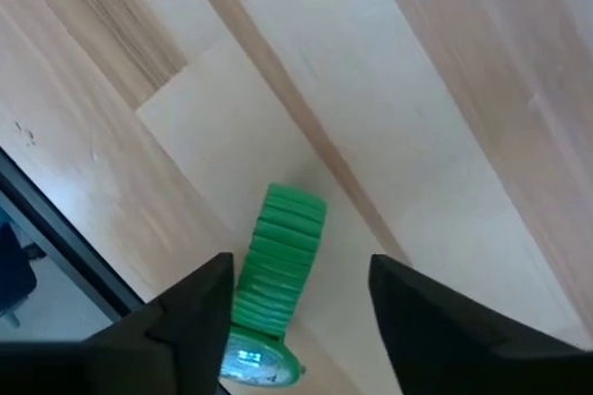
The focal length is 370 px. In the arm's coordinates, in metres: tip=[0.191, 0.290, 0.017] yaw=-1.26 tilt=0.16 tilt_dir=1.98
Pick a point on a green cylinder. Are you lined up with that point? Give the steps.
Green cylinder: pixel (278, 272)
Where the gripper would land: (303, 268)
Gap right in the picture: about -0.007 m
Gap up in the picture: about -0.002 m
Picture right, in the arm's axes = (cos(yaw), sin(yaw)) = (cos(-1.26), sin(-1.26)) = (0.306, -0.952)
Picture up, in the arm's axes = (-sin(yaw), cos(yaw)) = (0.952, 0.306)
Move = gap right * picture right + gap up * picture up = -0.007 * (0.306, -0.952) + (-0.002) * (0.952, 0.306) = (-0.004, 0.006) m
New position = tip + move = (0.191, 0.290) + (-0.004, 0.006) = (0.187, 0.296) m
Length of the move = sqrt((-0.004)^2 + 0.006^2) = 0.007 m
Lined up (within 0.02 m)? 0.007 < 0.02, so yes
